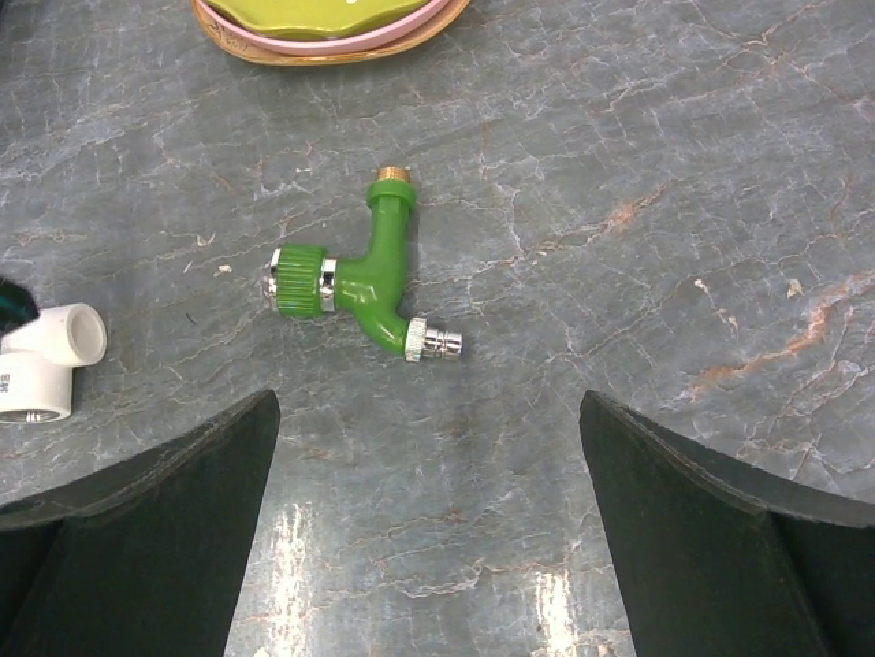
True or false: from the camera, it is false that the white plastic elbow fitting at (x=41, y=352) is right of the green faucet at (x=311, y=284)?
true
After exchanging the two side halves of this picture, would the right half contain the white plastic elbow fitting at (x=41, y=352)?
yes
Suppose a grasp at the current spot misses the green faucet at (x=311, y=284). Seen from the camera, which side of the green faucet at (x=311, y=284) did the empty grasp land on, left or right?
right
